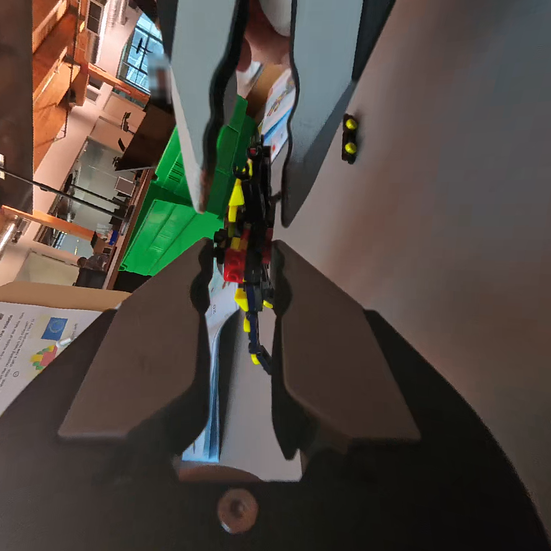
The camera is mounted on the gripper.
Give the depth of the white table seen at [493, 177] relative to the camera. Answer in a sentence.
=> The z-distance from the camera to the white table seen at [493, 177] is 14.9cm.
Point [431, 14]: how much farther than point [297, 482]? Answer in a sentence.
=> The range offset of point [431, 14] beyond point [297, 482] is 17.1cm.
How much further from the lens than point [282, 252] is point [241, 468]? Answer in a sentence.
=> Point [241, 468] is more remote from the camera than point [282, 252] by 10.6cm.
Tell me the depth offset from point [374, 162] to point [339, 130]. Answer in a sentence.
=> With point [374, 162] set to zero depth, point [339, 130] sits at 5.5cm.
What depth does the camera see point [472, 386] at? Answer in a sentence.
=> Judging by eye, point [472, 386] is 12.7cm from the camera.
